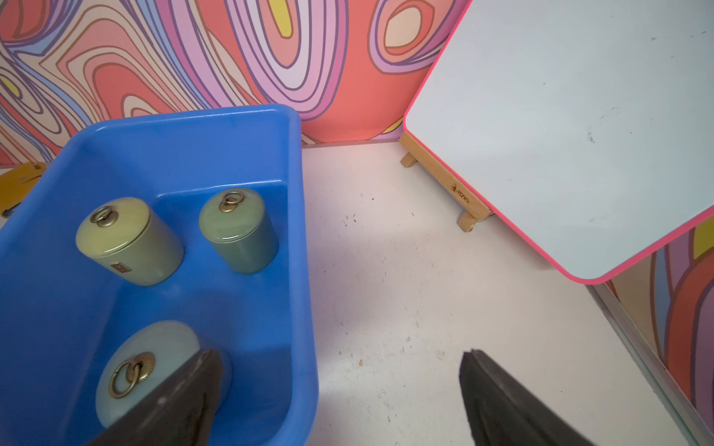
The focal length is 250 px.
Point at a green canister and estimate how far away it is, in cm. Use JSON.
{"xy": [234, 220], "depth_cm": 30.0}
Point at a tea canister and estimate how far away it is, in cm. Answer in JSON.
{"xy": [125, 237], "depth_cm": 28.9}
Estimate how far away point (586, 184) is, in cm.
28.3
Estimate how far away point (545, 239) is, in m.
0.313
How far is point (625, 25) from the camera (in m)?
0.257
